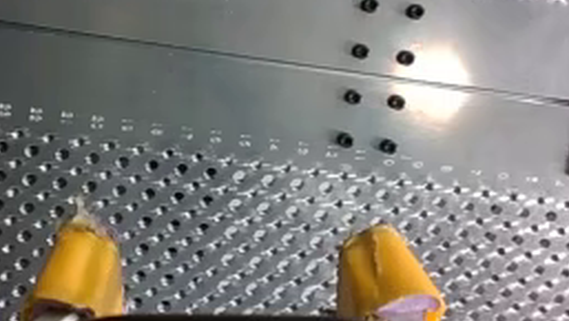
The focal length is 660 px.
distance from camera to the point at [23, 200]? I need it in mm. Answer in a sentence.
The camera sees the point at [23, 200] at a depth of 435 mm.
i need the depth for the point at [355, 118]
I need it in mm. Answer in a sentence.
In camera coordinates, the point at [355, 118] has a depth of 454 mm.
Distance of the point at [441, 133] from the lens? I need it in mm. Answer in a sentence.
The depth of the point at [441, 133] is 465 mm.
What is the depth value of the point at [27, 71]? I need it in mm. Answer in a sentence.
From the lens, the point at [27, 71] is about 418 mm away.
Depth estimate for the point at [512, 240], please. I need it in mm. Answer in a sentence.
Measured from the camera, the point at [512, 240] is 494 mm away.
What is the direct line distance between the point at [463, 120] and the point at [23, 200]? I need it in mm. Answer in a sentence.
Measured point to point, the point at [463, 120] and the point at [23, 200] are 302 mm apart.
